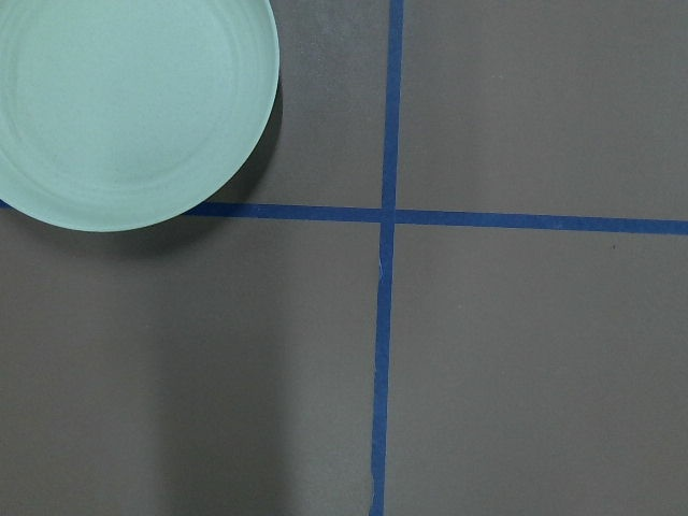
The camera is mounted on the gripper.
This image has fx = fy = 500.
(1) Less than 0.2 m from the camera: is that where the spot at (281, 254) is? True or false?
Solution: false
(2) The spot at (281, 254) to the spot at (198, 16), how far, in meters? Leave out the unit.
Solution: 0.179
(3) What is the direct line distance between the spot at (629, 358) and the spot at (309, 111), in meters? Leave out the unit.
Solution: 0.299
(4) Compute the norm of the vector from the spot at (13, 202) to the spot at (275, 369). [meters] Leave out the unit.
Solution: 0.207
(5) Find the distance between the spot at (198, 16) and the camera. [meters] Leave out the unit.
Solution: 0.352
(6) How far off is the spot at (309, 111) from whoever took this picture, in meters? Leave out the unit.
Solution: 0.362
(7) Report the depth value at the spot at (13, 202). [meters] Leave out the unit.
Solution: 0.324
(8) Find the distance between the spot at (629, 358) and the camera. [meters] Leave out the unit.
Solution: 0.367
